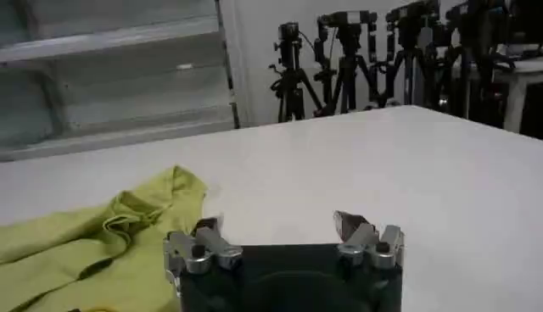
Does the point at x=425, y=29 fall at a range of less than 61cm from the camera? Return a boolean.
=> False
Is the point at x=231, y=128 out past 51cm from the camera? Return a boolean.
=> True
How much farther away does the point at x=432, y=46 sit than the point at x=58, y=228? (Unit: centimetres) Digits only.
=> 77.0
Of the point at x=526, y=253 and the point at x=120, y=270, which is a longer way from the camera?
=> point at x=120, y=270
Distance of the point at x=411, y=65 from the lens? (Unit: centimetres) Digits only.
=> 120.9
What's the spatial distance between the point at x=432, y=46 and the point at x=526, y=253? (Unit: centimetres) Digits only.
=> 110.2
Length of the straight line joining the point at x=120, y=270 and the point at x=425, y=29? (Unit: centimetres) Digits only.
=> 136.8
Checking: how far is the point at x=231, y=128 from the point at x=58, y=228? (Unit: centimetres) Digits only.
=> 79.9
